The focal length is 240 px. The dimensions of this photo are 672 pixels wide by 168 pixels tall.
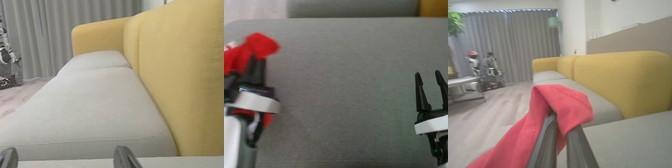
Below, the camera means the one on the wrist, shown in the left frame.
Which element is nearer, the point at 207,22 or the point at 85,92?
the point at 207,22

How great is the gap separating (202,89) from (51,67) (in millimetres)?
3462

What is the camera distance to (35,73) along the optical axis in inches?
150.59

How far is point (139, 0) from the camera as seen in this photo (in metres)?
3.68

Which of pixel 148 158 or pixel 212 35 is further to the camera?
pixel 212 35

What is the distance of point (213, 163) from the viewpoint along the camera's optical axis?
1.415ft

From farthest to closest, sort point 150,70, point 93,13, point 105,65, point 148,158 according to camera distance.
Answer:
1. point 93,13
2. point 105,65
3. point 150,70
4. point 148,158

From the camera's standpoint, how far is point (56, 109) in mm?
812

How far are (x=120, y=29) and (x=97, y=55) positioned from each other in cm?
57.2

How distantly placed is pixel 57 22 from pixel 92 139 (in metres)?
3.34

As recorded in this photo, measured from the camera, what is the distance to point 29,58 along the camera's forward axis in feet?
12.42

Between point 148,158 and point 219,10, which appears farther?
point 219,10

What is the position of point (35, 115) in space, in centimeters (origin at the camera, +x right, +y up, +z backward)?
(-26.0, -10.3, -79.4)

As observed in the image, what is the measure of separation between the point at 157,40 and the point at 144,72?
1.049 feet

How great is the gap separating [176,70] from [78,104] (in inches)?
12.87

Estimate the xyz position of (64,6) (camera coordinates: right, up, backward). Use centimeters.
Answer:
(-70.3, 110.2, -367.6)

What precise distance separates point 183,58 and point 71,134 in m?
0.34

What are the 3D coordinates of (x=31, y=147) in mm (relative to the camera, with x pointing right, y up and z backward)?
(-220, -173, -629)

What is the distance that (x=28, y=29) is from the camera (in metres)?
3.72

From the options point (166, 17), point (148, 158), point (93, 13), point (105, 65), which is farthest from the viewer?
point (93, 13)

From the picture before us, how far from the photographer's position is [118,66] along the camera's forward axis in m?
1.77

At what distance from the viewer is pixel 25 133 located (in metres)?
0.67

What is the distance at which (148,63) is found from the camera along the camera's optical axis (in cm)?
122.9
